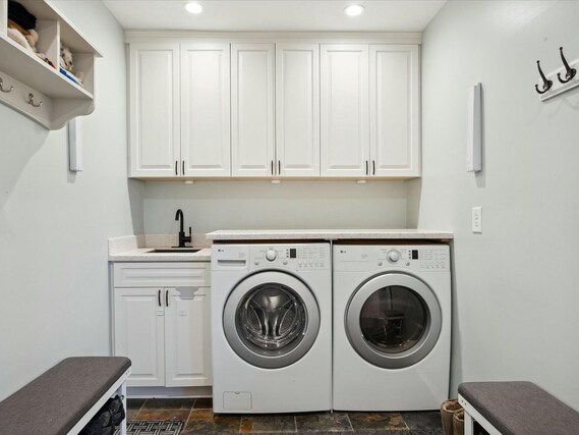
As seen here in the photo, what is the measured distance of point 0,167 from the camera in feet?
3.96

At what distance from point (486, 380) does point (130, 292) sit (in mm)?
2004

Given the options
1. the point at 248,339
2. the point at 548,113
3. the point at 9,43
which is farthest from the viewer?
the point at 248,339

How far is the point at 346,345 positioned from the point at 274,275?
0.58 meters

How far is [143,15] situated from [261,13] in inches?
29.9

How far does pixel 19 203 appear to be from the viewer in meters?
1.31

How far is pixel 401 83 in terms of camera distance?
2459 mm

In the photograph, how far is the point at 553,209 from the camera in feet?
4.12

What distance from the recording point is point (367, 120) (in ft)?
8.07

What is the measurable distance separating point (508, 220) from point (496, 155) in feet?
1.02

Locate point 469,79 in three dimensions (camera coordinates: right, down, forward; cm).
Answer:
(95, -72, 182)

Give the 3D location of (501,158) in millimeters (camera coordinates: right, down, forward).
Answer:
(943, -264, 1549)

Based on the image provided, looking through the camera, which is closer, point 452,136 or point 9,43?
point 9,43

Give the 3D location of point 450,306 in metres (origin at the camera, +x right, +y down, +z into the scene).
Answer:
(0.92, 0.51, 1.98)

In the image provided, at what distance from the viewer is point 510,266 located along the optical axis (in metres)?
1.50

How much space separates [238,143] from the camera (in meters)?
2.41

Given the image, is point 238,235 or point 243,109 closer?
point 238,235

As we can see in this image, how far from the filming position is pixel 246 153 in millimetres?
2419

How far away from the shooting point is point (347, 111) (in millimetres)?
2450

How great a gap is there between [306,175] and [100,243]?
141 centimetres

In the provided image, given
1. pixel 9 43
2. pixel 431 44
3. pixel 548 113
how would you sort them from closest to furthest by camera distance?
pixel 9 43, pixel 548 113, pixel 431 44

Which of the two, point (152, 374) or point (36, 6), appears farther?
point (152, 374)

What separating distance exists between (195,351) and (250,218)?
3.53 feet
